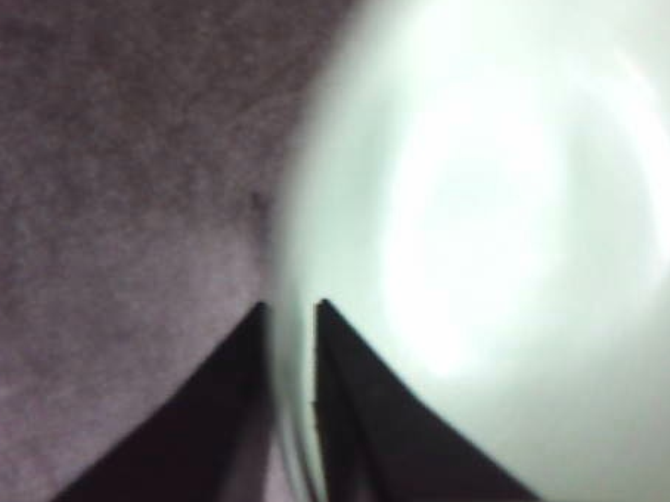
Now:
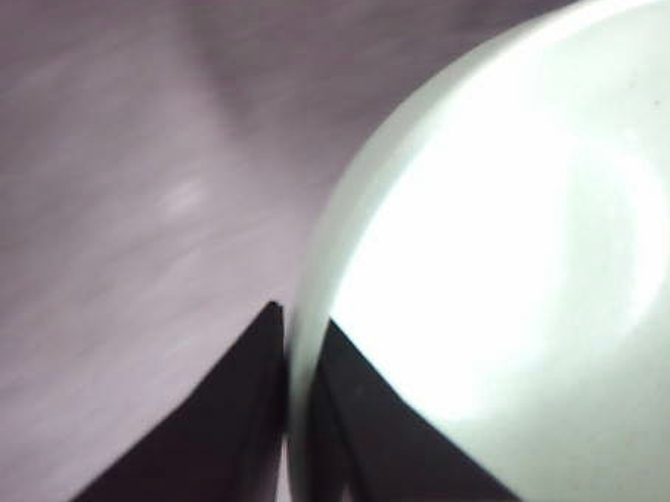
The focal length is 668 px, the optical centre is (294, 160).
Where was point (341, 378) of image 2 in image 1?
on the gripper
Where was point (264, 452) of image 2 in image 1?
on the gripper
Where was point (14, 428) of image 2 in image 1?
[252, 266]
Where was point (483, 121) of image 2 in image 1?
out of view
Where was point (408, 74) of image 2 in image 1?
out of view
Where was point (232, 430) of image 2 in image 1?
on the gripper
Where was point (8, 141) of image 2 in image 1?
out of view
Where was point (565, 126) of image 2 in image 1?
out of view
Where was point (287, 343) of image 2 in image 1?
on the gripper
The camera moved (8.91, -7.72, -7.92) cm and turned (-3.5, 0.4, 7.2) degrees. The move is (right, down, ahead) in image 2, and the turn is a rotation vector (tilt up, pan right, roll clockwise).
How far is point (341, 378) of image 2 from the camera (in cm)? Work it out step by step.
Match in image 1: it moves with the camera, so can't triangulate
Depth ≈ 9.2 cm
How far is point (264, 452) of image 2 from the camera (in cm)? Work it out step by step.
Match in image 1: it moves with the camera, so can't triangulate
Depth ≈ 9.1 cm
